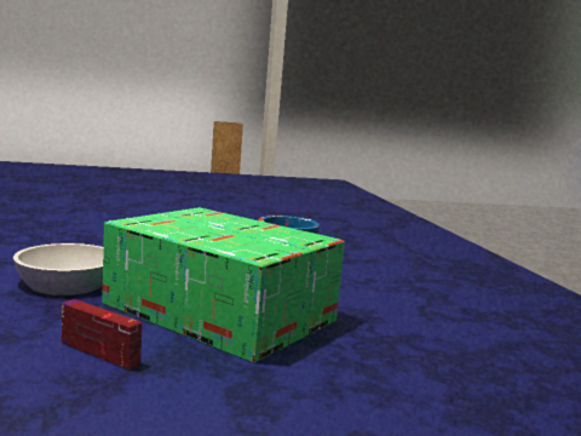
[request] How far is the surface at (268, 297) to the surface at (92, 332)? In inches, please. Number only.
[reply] 4.0
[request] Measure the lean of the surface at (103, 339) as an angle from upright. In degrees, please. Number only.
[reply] 0
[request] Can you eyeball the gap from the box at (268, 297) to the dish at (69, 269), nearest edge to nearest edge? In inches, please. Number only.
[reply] 0.6
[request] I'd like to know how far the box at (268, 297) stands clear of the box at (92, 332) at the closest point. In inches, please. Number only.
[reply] 1.9
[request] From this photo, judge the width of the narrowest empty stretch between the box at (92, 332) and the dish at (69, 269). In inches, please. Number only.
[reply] 2.8
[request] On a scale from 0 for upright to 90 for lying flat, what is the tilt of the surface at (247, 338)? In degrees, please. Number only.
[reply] 0
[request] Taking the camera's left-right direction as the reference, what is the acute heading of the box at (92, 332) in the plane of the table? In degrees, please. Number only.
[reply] 29
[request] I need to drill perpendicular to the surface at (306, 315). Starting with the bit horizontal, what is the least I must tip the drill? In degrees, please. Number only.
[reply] 0
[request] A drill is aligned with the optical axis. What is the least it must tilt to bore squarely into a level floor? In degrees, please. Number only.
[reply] 79
